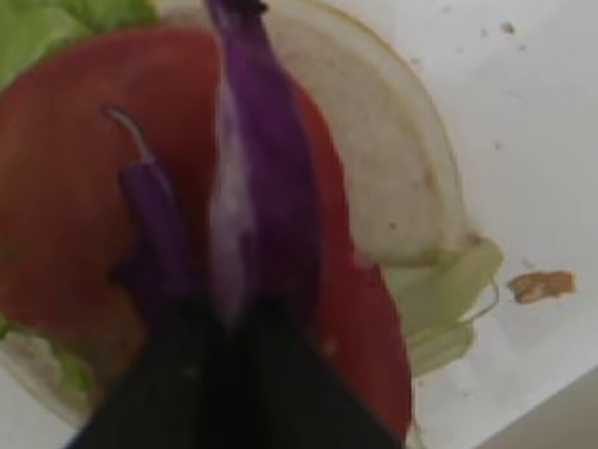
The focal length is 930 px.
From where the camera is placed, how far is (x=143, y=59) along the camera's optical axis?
0.138 meters

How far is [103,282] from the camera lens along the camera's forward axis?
0.140 m

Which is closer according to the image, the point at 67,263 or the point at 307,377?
the point at 307,377

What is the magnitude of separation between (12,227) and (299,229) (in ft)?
0.149

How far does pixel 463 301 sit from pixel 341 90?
0.147ft

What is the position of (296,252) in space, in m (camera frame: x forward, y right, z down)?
(0.121, 0.000, 0.004)

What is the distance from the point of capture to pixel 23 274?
0.139 meters

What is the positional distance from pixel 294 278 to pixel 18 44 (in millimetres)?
59

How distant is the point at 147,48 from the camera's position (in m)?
0.139

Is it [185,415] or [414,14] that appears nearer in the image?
[185,415]

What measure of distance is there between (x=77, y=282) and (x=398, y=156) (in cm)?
6.4

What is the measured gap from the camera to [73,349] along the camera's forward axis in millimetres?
148

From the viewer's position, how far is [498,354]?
20.4 centimetres

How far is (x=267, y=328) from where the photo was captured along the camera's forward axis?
107 millimetres

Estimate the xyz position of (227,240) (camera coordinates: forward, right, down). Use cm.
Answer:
(12.0, -0.9, 0.2)

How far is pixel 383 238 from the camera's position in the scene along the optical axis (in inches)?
6.83

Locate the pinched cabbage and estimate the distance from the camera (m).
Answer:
(259, 177), 0.119 m

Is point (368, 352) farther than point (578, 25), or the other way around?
point (578, 25)

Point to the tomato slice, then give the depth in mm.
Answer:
(69,189), 135 mm
